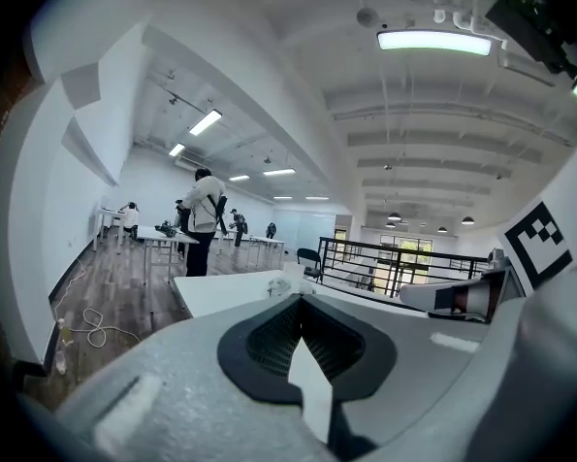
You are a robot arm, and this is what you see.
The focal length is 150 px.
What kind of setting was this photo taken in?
It was taken indoors in a large white room with work tables and several people.
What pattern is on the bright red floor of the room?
The floor is grey-brown, not red
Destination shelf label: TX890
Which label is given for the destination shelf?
TX890
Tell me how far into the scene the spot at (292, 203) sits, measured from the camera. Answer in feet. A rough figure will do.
19 feet
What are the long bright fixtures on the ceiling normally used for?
Lighting the room
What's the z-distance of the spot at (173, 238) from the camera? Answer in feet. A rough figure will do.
4 feet
